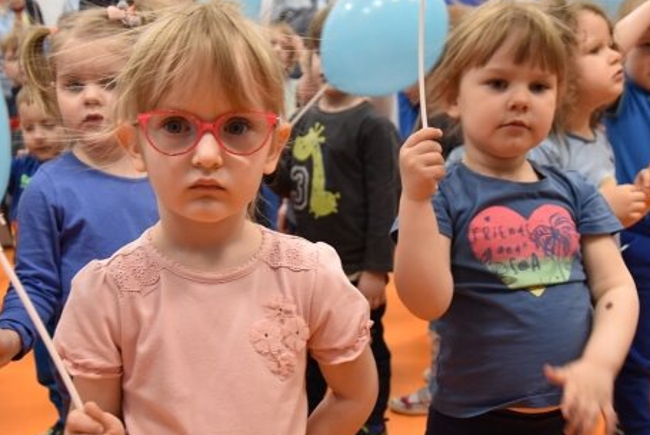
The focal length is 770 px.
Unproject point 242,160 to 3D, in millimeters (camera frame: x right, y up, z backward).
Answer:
(-85, 57, -794)

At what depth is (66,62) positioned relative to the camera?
1301 millimetres

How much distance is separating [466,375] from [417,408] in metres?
1.30

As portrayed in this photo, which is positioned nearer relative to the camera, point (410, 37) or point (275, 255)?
point (275, 255)

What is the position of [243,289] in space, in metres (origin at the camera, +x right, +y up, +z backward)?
(-0.09, -0.08, -0.82)

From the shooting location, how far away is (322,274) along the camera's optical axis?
86cm

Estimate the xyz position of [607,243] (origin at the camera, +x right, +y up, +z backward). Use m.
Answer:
(0.43, -0.04, -1.18)

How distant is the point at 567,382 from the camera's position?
0.85 m

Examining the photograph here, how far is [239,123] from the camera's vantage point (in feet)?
2.66

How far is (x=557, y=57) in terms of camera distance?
116cm

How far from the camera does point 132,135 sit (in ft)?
2.75

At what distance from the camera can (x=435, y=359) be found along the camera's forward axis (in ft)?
4.15

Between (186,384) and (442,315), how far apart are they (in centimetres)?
50

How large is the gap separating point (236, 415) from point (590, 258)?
648 mm

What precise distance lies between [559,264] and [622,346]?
170mm

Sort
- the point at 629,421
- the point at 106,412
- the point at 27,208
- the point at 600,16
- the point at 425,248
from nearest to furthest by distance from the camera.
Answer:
the point at 106,412, the point at 425,248, the point at 27,208, the point at 600,16, the point at 629,421

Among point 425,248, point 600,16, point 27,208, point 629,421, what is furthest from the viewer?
point 629,421

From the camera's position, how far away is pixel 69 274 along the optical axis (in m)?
1.23

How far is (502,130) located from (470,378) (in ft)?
1.21

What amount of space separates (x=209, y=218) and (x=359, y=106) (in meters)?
1.35

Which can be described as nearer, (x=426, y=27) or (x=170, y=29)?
(x=170, y=29)

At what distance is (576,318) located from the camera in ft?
3.72

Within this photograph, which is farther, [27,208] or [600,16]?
[600,16]
